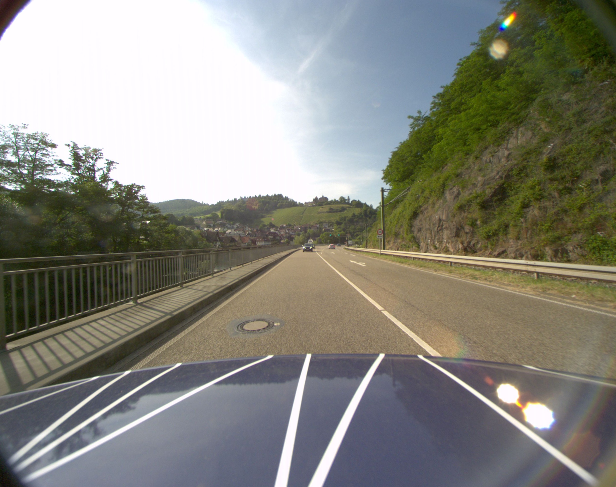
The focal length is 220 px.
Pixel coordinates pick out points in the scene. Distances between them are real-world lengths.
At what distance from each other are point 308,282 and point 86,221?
4103 cm

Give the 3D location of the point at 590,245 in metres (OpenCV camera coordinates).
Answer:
(14.86, -0.04, 11.43)

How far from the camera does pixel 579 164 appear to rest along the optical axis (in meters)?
12.6

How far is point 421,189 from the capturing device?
103 ft

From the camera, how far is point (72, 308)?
3827 mm

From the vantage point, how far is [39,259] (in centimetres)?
2062

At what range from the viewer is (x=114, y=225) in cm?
3348

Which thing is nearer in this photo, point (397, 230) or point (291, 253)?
point (291, 253)

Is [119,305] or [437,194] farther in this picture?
[437,194]

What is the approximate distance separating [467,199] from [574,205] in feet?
24.1

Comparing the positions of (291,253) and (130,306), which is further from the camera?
(291,253)

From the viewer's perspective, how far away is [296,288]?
26.4 feet

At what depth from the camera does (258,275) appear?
11.6m

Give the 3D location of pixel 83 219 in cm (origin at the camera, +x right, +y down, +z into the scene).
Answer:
(-3156, -367, 3028)

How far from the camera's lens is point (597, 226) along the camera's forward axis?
11.5 meters

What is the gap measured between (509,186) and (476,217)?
3317 millimetres

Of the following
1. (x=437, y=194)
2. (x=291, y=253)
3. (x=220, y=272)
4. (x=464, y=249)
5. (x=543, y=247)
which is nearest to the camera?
(x=220, y=272)

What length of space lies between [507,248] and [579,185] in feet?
17.1

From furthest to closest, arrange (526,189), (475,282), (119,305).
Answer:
(526,189) → (475,282) → (119,305)

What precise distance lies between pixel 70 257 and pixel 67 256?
0.97ft

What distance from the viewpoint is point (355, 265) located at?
15616 millimetres

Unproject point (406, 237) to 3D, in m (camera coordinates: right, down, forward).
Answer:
(14.70, -1.23, 32.84)

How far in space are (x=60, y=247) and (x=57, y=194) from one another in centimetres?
802
